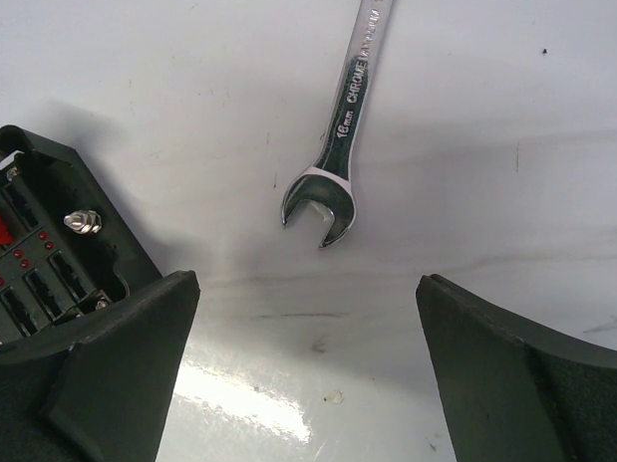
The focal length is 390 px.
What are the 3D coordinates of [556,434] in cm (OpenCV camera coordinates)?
(4.3, 3.5, 6.6)

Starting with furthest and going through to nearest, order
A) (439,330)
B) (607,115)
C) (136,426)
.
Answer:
(607,115), (439,330), (136,426)

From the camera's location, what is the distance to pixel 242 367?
0.18m

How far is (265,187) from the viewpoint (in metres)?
0.18

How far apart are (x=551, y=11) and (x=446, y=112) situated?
2.58 inches

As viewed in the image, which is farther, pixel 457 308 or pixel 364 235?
pixel 364 235

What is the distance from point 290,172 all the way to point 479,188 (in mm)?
85

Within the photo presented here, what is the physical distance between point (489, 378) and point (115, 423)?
0.288 ft

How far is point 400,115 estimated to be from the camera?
17.6 cm

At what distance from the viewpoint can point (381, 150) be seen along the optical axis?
17.5 cm

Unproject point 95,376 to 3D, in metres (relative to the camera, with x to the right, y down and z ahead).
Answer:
(-0.044, 0.030, 0.081)

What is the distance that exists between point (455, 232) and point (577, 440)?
116 millimetres

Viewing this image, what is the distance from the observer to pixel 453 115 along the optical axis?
0.17 m

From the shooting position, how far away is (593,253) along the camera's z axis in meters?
0.17

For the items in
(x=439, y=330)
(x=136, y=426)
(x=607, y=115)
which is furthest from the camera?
(x=607, y=115)

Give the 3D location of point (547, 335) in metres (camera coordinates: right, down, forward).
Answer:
(0.053, 0.023, 0.086)

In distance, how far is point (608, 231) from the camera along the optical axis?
0.552 ft

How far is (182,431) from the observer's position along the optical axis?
0.581 ft

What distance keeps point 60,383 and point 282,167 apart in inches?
4.96

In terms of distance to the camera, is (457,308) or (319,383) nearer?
(457,308)

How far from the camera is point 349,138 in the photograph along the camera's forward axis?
173mm

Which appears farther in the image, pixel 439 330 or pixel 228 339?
pixel 228 339

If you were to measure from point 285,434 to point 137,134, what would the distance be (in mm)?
153
